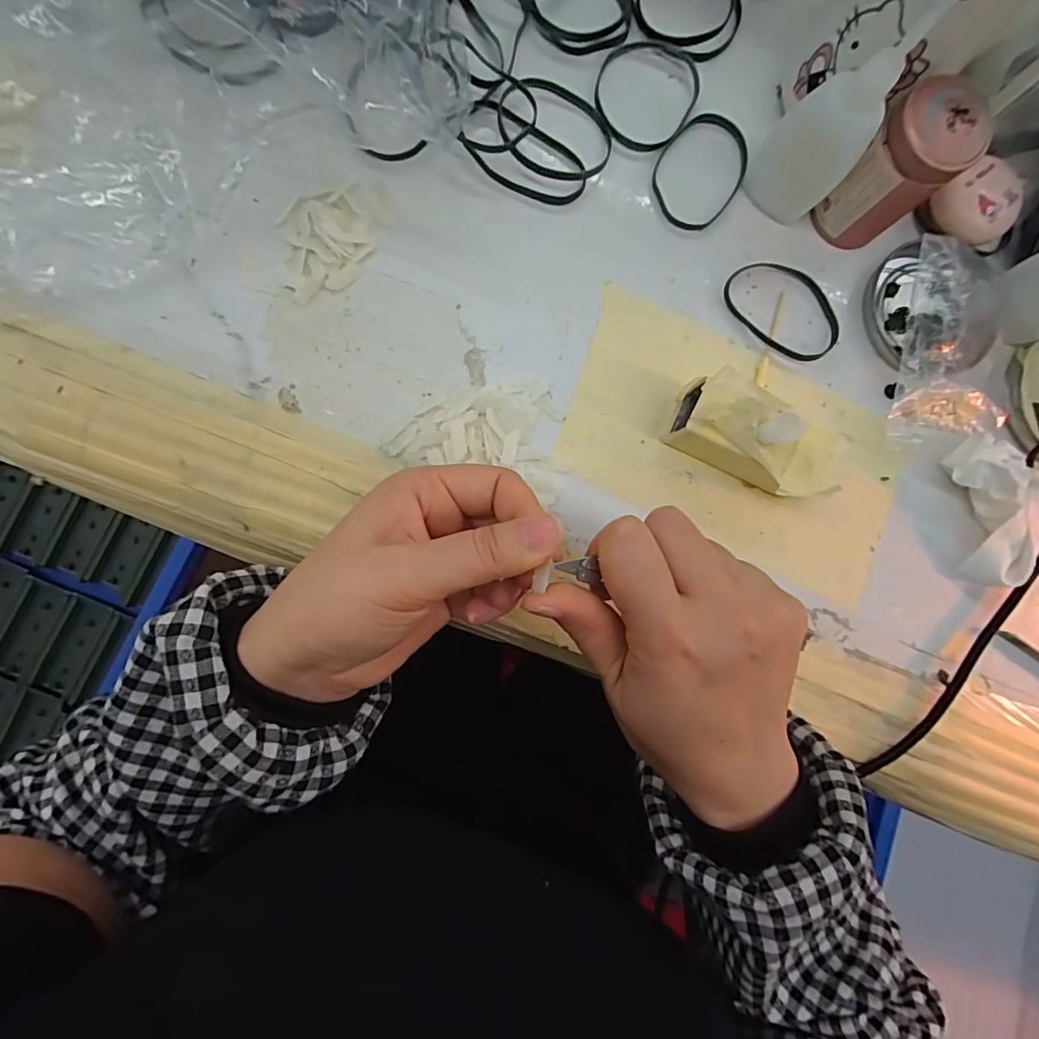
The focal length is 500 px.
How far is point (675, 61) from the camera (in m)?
0.278
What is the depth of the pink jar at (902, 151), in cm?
26.1
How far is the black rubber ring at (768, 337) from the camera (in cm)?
28.5
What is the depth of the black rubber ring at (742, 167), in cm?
28.2
